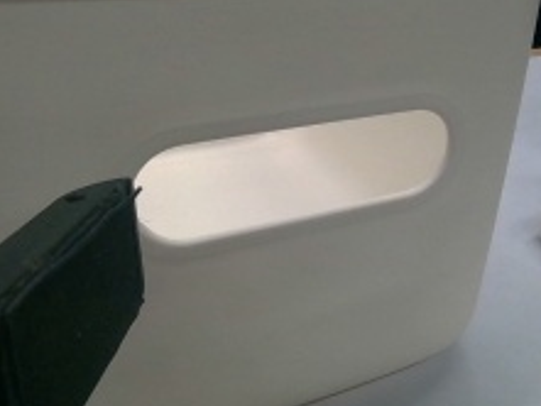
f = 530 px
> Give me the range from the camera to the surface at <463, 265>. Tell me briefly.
Depth: 18.3 cm.
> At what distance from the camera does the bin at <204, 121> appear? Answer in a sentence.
The camera is 12.2 cm from the bin at <204, 121>.
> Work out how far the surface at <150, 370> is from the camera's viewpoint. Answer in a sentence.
That's 15.7 cm.
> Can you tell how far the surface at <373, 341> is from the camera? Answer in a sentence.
It's about 18.4 cm away.
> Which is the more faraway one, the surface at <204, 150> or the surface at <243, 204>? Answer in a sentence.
That's the surface at <204, 150>.
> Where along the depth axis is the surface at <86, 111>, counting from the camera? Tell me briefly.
Depth: 11.4 cm.
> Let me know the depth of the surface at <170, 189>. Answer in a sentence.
Its depth is about 33.5 cm.
